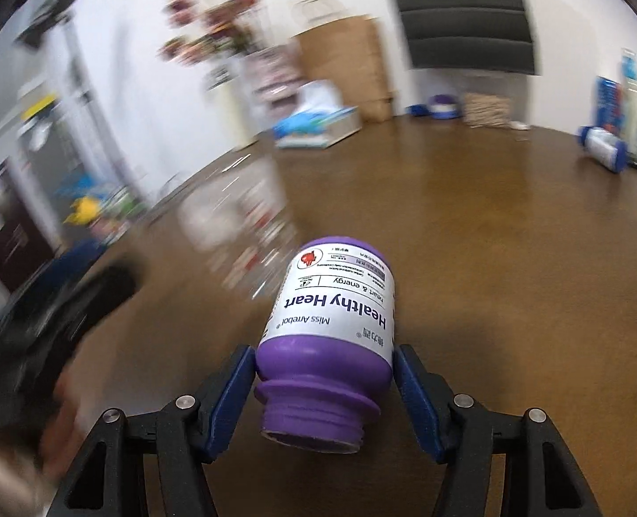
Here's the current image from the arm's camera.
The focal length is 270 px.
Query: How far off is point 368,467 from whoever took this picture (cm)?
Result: Roughly 10.3 cm.
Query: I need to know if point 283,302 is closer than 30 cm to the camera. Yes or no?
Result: Yes.
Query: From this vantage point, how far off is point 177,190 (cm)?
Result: Roughly 52.0 cm.
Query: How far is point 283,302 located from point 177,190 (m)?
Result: Around 0.526 m.
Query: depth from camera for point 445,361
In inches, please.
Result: Point 445,361 sits about 5.4 in away.
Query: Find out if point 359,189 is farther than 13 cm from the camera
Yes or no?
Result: Yes.
